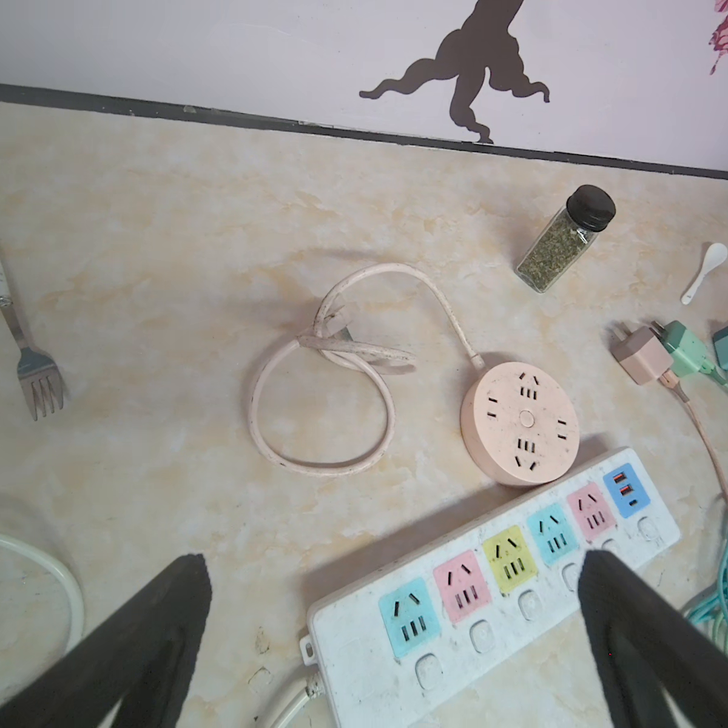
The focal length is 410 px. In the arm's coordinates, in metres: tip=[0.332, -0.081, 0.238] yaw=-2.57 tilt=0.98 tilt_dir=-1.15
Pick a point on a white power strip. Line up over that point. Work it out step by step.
White power strip: at (411, 633)
Going straight down, the gripper lands at: (319, 582)
Error right in the picture ≈ 0.060 m
Error up in the picture ≈ -0.028 m
Picture right, in the arm's axes = (cos(yaw), sin(yaw)) = (cos(-2.57), sin(-2.57)) = (-0.841, -0.541)
Picture up, in the arm's axes = (-sin(yaw), cos(yaw)) = (0.541, -0.841)
Move = error right · picture right + error up · picture up = 0.060 · (-0.841, -0.541) + (-0.028) · (0.541, -0.841) = (-0.066, -0.009) m
New position = tip + move = (0.332, -0.081) + (-0.066, -0.009) = (0.266, -0.090) m
Distance to move = √((-0.066)² + (-0.009)²) = 0.067 m
Already lined up (within 0.02 m)? 0.067 ≥ 0.02, so no
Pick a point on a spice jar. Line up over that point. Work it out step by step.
Spice jar: at (585, 216)
Going straight down, the gripper lands at: (319, 582)
Error right in the picture ≈ 0.212 m
Error up in the picture ≈ 0.272 m
Picture right, in the arm's axes = (cos(yaw), sin(yaw)) = (cos(-2.57), sin(-2.57)) = (-0.841, -0.541)
Picture up, in the arm's axes = (-sin(yaw), cos(yaw)) = (0.541, -0.841)
Move = error right · picture right + error up · picture up = 0.212 · (-0.841, -0.541) + 0.272 · (0.541, -0.841) = (-0.031, -0.343) m
New position = tip + move = (0.332, -0.081) + (-0.031, -0.343) = (0.301, -0.424) m
Distance to move = √((-0.031)² + (-0.343)²) = 0.344 m
Already lined up (within 0.02 m)? 0.344 ≥ 0.02, so no
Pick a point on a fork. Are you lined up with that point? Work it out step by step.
Fork: at (39, 375)
Going straight down, the gripper lands at: (319, 582)
Error right in the picture ≈ -0.214 m
Error up in the picture ≈ 0.127 m
Picture right, in the arm's axes = (cos(yaw), sin(yaw)) = (cos(-2.57), sin(-2.57)) = (-0.841, -0.541)
Picture up, in the arm's axes = (-sin(yaw), cos(yaw)) = (0.541, -0.841)
Move = error right · picture right + error up · picture up = -0.214 · (-0.841, -0.541) + 0.127 · (0.541, -0.841) = (0.249, 0.009) m
New position = tip + move = (0.332, -0.081) + (0.249, 0.009) = (0.581, -0.072) m
Distance to move = √(0.249² + 0.009²) = 0.249 m
Lined up (within 0.02 m)? 0.249 ≥ 0.02, so no
